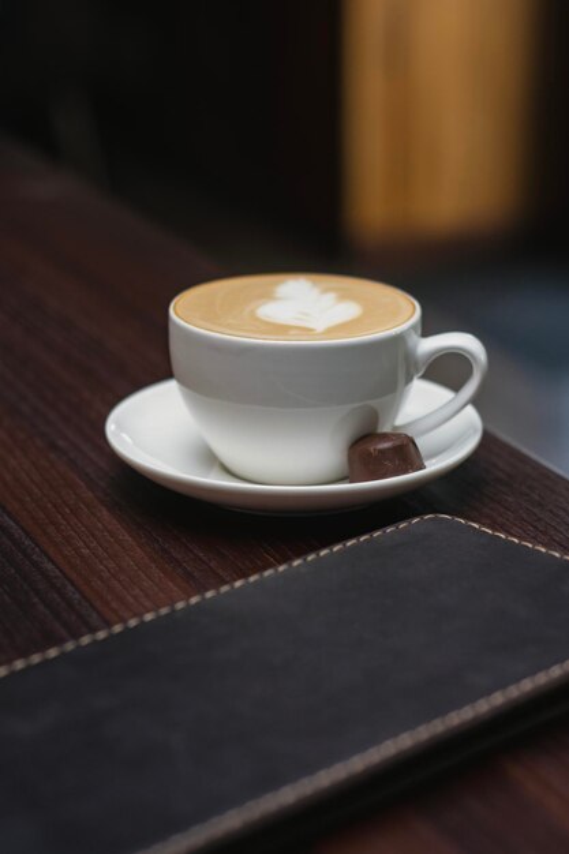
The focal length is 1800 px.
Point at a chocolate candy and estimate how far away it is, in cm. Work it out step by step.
Position in the image: (382, 456)
Edges: (348, 463), (419, 450)
Size in the image = √((419 - 348)² + (463 - 450)²) = 72 px
Physical size ≈ 2.7 cm
Depth = focal length × physical size / size in the image = 1800 × 2.7 / 72 = 67.5 cm
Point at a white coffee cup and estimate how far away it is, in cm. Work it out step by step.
Position in the image: (309, 393)
Edges: (188, 404), (483, 374)
Size in the image = √((483 - 188)² + (404 - 374)²) = 297 px
Physical size ≈ 11.0 cm
Depth = focal length × physical size / size in the image = 1800 × 11.0 / 297 = 66.7 cm
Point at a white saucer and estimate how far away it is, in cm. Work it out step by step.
Position in the image: (203, 478)
Edges: (111, 445), (468, 456)
Size in the image = √((468 - 111)² + (456 - 445)²) = 357 px
Physical size ≈ 14.1 cm
Depth = focal length × physical size / size in the image = 1800 × 14.1 / 357 = 71.1 cm
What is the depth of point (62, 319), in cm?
90.8
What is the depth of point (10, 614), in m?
0.601
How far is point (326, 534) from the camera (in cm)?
65.9
